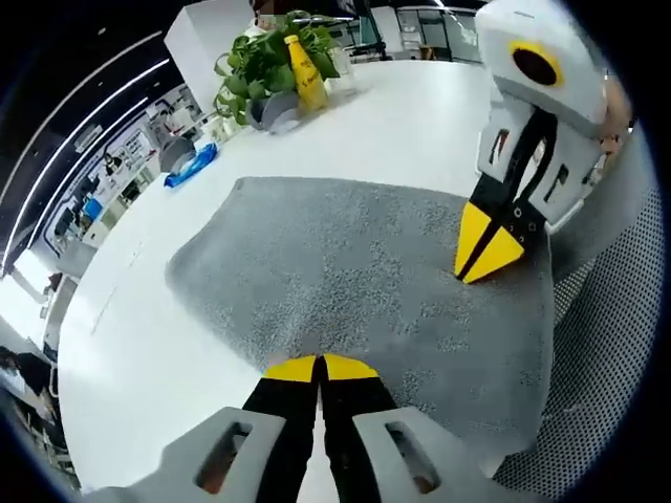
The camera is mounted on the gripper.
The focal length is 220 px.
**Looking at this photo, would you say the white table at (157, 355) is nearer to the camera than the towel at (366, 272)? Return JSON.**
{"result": false}

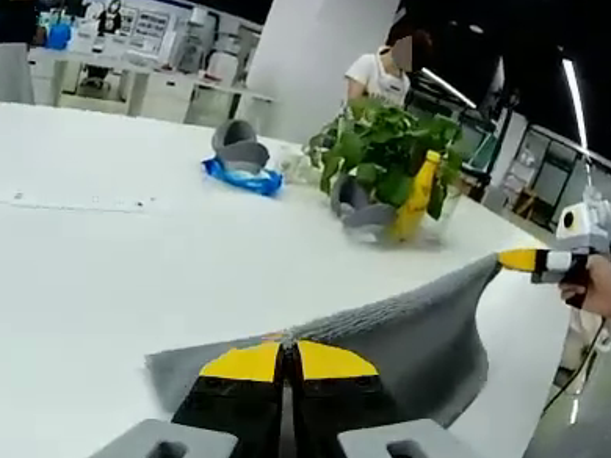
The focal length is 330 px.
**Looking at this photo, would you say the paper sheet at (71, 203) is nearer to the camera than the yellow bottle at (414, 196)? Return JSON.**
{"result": true}

